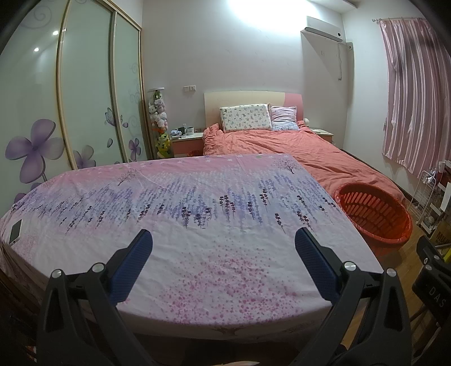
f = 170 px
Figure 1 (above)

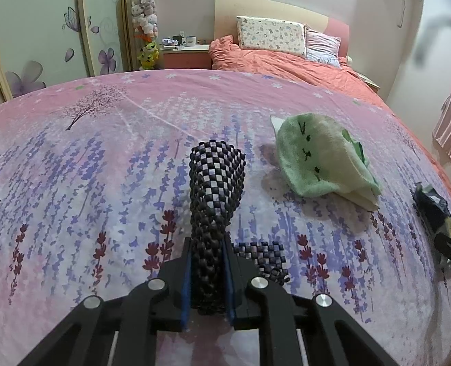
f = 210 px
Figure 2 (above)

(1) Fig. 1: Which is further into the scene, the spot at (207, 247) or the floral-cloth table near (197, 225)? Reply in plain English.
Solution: The floral-cloth table near (197, 225) is deeper.
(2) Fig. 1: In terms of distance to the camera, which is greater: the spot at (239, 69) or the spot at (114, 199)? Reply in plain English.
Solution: Looks like the spot at (239, 69).
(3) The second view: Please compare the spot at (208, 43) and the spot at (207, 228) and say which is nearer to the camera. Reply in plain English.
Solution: The spot at (207, 228) is nearer the lens.
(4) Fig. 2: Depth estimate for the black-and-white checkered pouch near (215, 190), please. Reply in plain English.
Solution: Its depth is about 11.3 cm.
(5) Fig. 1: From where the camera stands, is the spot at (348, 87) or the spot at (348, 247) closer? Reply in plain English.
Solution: The spot at (348, 247) is closer.
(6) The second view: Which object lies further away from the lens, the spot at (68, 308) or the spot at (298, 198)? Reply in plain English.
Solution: The spot at (298, 198) lies farther out.
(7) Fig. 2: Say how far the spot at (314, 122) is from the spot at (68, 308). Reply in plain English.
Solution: About 22.1 cm, straight-line.
